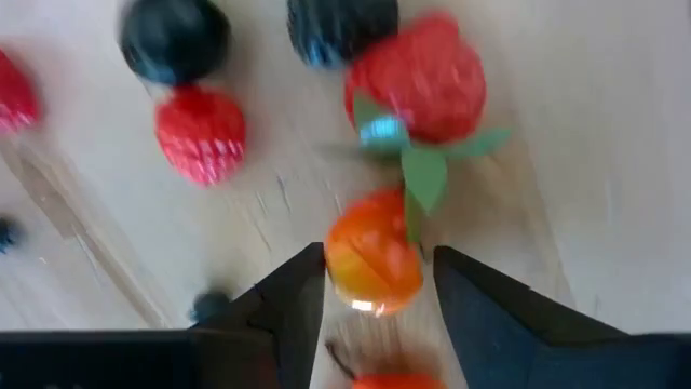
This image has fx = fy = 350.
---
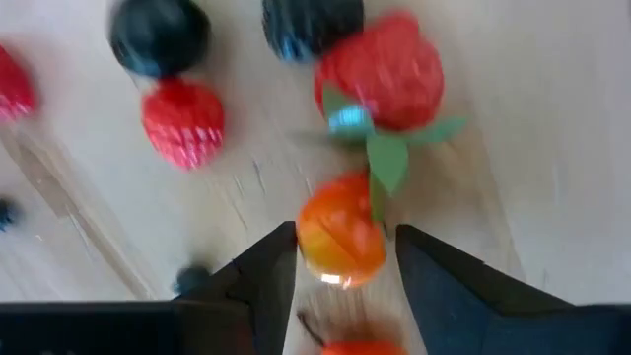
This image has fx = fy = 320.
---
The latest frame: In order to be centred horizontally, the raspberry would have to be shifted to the right.
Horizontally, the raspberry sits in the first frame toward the left.
